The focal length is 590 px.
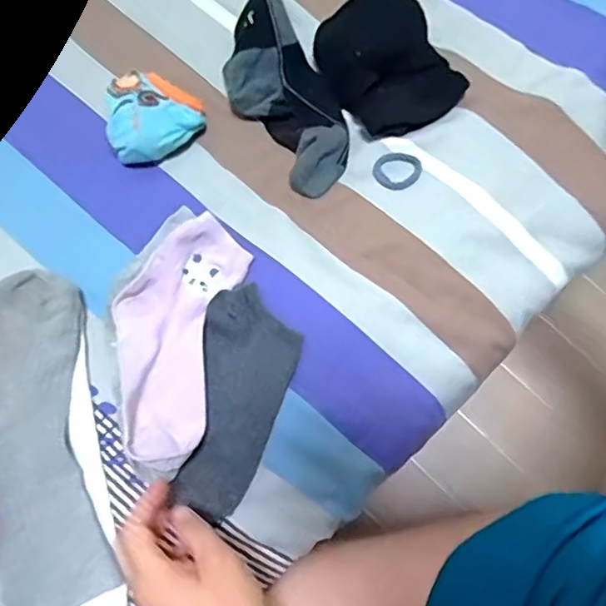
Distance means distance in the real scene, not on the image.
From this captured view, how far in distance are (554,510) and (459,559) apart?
92 millimetres

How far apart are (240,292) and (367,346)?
11.2 centimetres

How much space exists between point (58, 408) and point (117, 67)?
1.105 feet

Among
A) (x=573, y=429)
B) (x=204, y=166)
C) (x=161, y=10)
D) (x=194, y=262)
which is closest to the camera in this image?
(x=194, y=262)

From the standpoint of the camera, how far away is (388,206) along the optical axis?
0.507 meters

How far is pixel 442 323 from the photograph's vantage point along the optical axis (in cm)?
49.3

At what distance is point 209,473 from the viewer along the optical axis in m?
0.441

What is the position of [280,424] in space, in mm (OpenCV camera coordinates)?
(-18, 95, 459)

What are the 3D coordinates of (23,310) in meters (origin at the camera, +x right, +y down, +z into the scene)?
(-0.220, 0.006, 0.465)

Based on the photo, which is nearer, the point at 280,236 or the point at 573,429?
the point at 280,236

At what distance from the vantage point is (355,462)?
471 mm

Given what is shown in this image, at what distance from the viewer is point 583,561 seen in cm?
41.6

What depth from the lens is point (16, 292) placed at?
0.463 meters

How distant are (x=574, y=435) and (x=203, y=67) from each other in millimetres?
890

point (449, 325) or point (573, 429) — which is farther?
point (573, 429)

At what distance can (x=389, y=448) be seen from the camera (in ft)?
1.574

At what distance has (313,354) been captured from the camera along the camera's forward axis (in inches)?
18.64

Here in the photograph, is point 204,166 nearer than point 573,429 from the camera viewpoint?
Yes

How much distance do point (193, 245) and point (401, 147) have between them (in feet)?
0.677

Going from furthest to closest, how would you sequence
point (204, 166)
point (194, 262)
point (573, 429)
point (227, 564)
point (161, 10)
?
point (573, 429) > point (161, 10) > point (204, 166) > point (194, 262) > point (227, 564)

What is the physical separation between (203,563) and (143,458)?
0.099m

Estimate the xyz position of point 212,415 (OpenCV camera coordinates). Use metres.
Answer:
(-0.070, 0.088, 0.458)

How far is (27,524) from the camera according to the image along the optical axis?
430 millimetres
